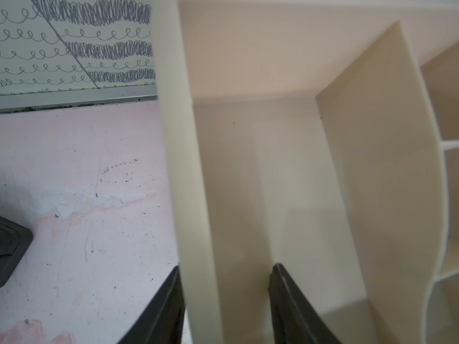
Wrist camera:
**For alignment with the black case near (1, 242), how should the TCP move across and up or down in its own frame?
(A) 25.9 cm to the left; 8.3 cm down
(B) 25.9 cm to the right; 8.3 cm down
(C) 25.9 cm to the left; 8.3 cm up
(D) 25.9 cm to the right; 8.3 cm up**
A

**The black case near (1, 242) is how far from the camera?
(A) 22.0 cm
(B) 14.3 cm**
A

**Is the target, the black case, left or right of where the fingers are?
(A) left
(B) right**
A

